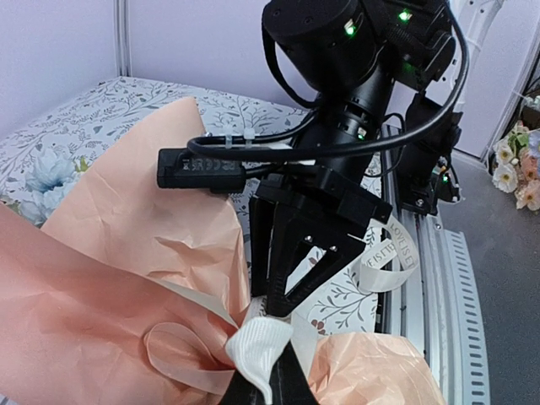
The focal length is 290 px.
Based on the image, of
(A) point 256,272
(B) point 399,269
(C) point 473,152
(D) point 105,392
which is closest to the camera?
(D) point 105,392

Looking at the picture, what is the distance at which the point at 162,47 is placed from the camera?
26.18 inches

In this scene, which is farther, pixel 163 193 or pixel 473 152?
pixel 473 152

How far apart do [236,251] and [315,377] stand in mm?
104

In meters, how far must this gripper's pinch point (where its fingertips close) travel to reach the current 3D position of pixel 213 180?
0.100

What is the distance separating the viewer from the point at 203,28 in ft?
1.985

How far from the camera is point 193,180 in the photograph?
0.161 meters

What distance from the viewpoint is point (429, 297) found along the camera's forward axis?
0.911 ft

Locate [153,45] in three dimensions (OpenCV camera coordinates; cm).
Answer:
(-31.2, -41.9, 66.7)

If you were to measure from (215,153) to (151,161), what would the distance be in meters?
0.064

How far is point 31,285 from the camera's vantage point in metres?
0.147

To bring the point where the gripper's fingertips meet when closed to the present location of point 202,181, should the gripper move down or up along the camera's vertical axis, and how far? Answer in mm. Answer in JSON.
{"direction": "up", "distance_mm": 62}

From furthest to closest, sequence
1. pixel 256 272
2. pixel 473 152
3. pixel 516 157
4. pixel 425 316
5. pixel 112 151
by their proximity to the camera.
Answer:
1. pixel 473 152
2. pixel 516 157
3. pixel 425 316
4. pixel 256 272
5. pixel 112 151

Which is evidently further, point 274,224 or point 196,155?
point 274,224

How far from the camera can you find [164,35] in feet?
2.107

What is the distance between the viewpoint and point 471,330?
24.2cm

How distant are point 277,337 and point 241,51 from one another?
670 mm

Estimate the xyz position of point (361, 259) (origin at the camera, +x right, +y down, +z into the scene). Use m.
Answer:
(0.105, 0.068, 0.305)

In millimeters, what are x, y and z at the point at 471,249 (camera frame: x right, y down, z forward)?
(296, 73, 342)

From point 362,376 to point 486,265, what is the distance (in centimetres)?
28.8

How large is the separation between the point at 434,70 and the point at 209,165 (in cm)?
17.5

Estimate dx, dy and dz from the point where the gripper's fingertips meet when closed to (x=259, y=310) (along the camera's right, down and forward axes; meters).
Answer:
(-0.006, 0.028, 0.102)

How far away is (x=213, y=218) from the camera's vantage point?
0.193m

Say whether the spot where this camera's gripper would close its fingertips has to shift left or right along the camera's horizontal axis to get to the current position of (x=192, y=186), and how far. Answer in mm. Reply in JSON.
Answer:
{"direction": "left", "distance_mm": 44}

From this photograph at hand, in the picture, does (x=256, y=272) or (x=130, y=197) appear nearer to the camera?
(x=130, y=197)

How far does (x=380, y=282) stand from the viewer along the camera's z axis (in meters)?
0.271

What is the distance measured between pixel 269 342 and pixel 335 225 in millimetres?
126
